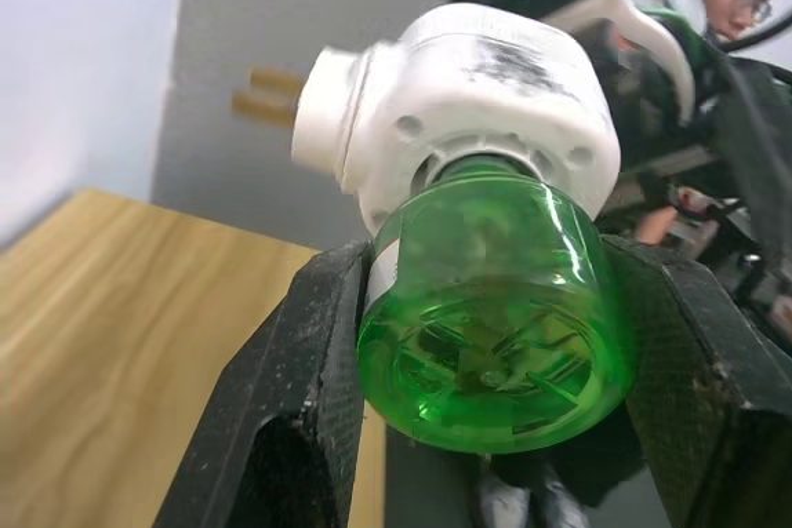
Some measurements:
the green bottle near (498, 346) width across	4.0 cm.
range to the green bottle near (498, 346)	8.1 cm.
